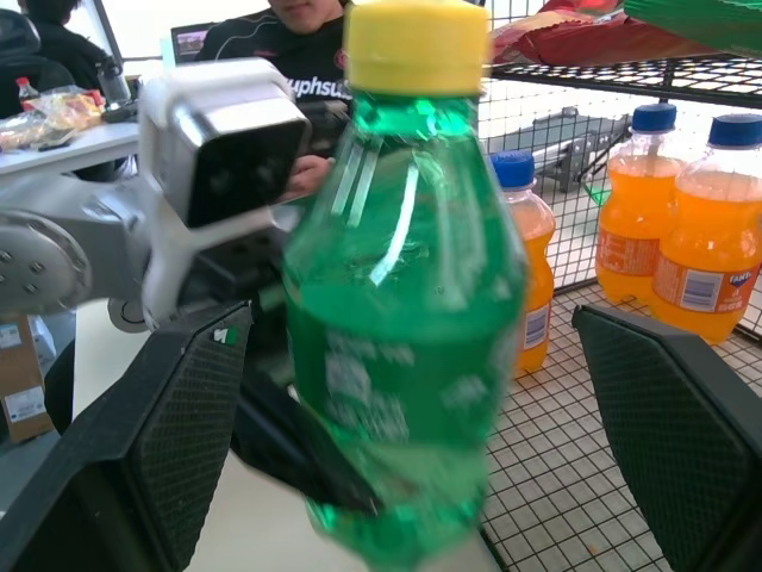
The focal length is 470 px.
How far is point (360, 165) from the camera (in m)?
0.104
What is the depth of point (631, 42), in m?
0.177
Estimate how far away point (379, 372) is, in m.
0.103
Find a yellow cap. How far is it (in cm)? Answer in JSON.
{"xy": [408, 47], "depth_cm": 8.6}
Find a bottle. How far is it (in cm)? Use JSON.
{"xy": [710, 255], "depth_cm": 31.0}
